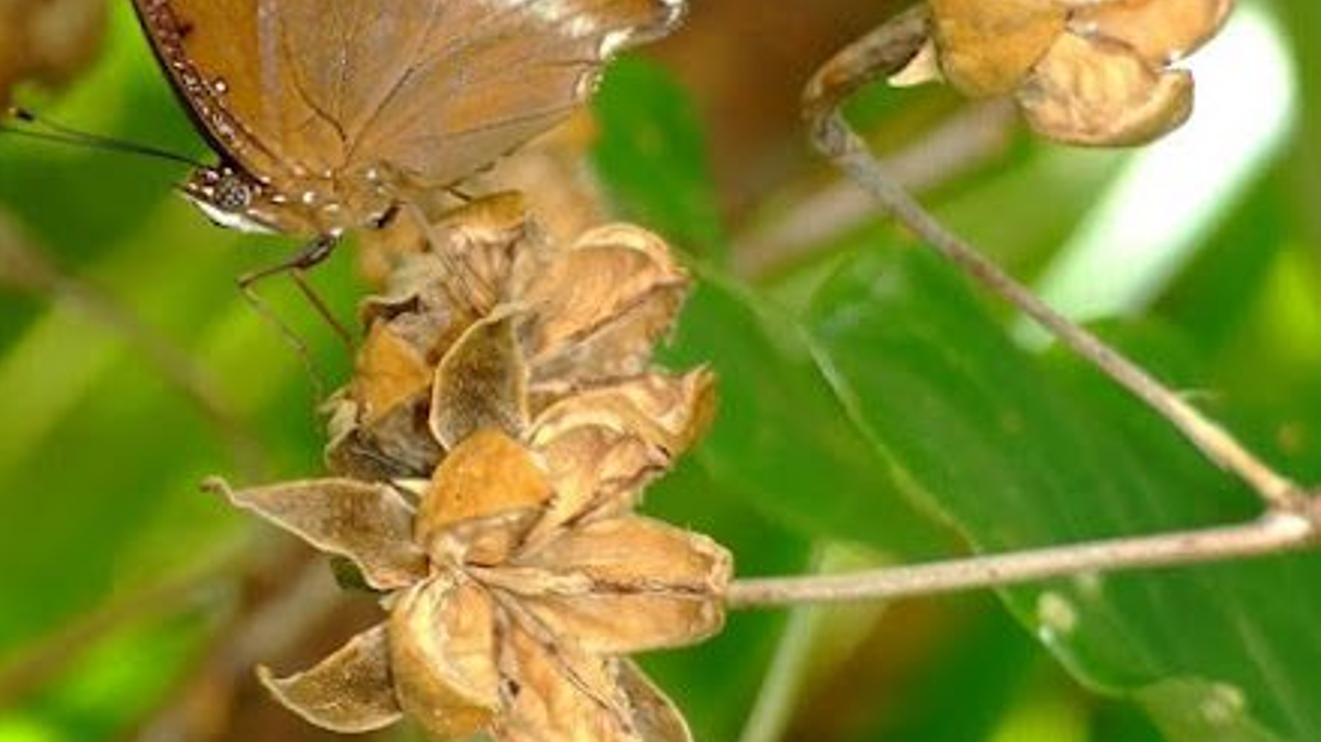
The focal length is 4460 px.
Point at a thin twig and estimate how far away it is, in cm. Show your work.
Pixel: (1058, 325)
Opposite edges: (824, 139), (1292, 506)
Span in pixels = √((1292 − 824)² + (506 − 139)²) = 595 px
Physical span ≈ 3.1 cm
Depth = focal length × physical span ÷ span in pixels = 4460 × 3.1 ÷ 595 = 23.2 cm
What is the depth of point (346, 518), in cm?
22.9
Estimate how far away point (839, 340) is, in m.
0.248
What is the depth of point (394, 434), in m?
0.232
